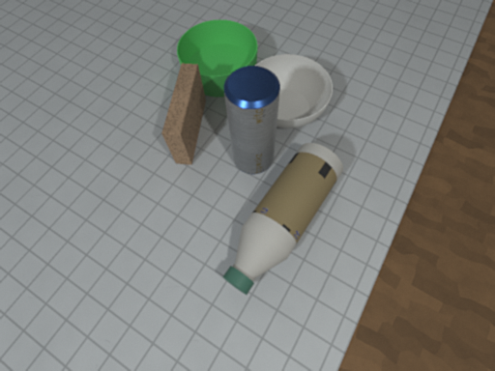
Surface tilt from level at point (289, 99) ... 0 degrees
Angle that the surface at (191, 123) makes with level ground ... 90 degrees
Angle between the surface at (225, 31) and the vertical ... 4 degrees
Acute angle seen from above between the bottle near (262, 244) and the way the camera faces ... 38 degrees
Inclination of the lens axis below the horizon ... 64 degrees
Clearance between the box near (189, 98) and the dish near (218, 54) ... 0.4 centimeters
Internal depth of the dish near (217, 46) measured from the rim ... 3.8 centimeters
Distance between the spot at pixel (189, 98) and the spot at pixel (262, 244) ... 19.3 centimeters
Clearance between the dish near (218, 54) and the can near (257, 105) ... 8.0 centimeters
